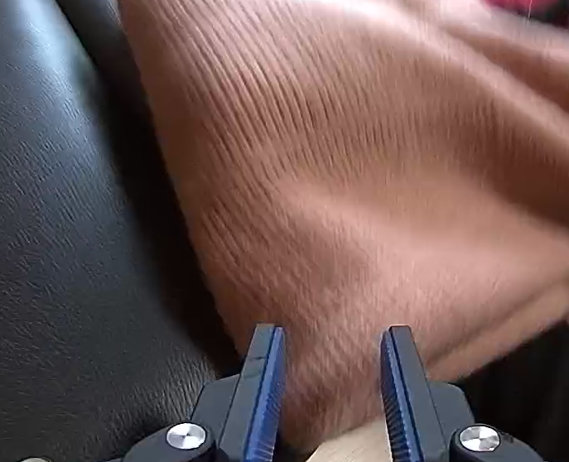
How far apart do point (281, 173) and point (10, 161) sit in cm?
13.6

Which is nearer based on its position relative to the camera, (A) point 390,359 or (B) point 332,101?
(A) point 390,359

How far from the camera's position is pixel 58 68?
0.263 metres

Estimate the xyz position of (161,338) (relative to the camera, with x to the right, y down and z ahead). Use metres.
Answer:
(-0.048, 0.042, 0.192)

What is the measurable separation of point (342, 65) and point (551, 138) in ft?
0.318

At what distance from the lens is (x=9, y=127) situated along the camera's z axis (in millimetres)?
229

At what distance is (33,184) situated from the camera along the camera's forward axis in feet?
0.704

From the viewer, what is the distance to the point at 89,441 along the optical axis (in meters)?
0.160

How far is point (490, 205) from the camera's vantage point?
0.209m

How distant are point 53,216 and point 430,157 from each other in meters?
0.164

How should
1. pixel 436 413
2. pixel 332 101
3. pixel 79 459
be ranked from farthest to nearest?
pixel 332 101, pixel 79 459, pixel 436 413

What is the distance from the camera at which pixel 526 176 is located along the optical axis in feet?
0.675

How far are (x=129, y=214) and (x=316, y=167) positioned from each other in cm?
9.0

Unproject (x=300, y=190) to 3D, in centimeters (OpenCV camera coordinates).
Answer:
(0.6, -1.5, 18.1)

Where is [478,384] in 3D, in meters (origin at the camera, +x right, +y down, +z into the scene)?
(0.120, 0.098, 0.294)

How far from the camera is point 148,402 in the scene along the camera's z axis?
17.5 cm

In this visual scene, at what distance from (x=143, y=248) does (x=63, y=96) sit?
0.348ft

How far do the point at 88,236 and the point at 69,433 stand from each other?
3.33 inches

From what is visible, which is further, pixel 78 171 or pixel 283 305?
pixel 78 171

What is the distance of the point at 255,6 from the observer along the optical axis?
0.655 ft

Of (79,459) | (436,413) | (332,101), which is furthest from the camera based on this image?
(332,101)

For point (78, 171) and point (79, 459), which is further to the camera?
point (78, 171)

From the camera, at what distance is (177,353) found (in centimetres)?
19.0
